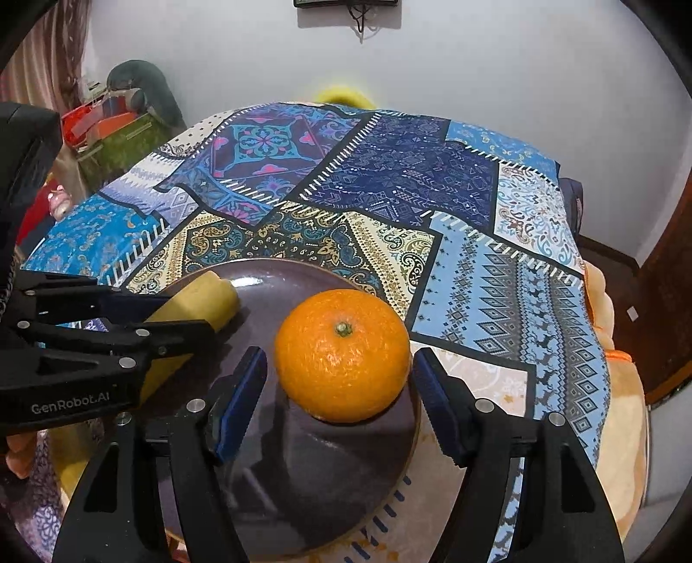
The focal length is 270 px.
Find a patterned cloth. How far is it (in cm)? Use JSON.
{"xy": [443, 218], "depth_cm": 23.5}
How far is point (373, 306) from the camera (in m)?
0.123
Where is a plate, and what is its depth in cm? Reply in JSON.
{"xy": [303, 480], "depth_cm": 10.7}
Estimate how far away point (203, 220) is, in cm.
24.7
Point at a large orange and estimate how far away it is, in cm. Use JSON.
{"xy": [342, 352], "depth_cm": 10.9}
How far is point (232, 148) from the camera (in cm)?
29.8
